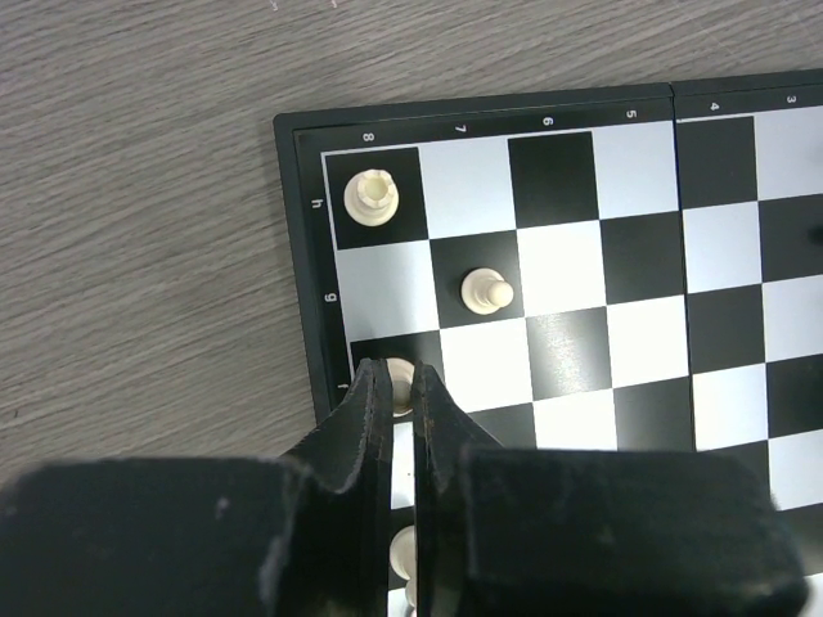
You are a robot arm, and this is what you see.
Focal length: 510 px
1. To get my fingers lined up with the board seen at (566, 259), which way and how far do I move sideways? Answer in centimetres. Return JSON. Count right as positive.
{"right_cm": 5.9}
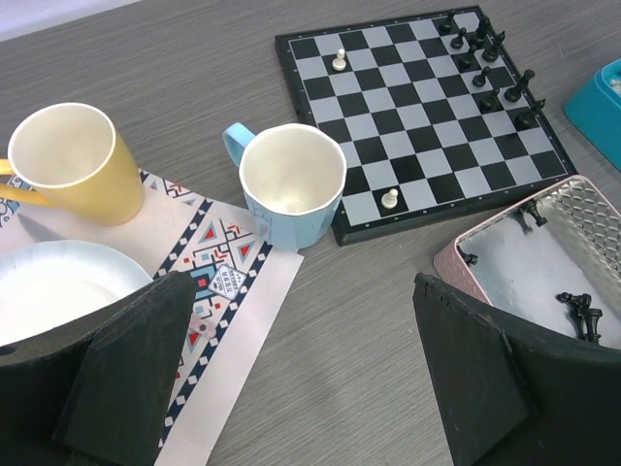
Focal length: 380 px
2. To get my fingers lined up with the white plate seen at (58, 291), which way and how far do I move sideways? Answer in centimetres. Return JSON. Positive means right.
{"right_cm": -22.2}
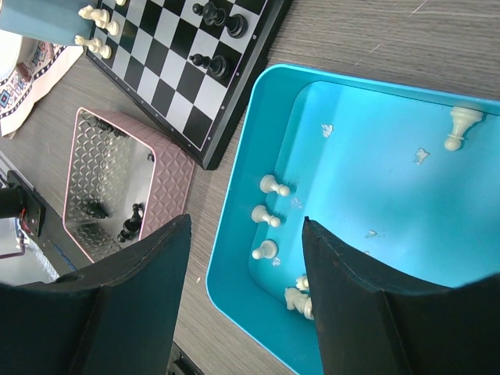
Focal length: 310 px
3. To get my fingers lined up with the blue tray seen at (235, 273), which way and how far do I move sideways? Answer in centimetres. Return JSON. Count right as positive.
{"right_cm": -1.1}
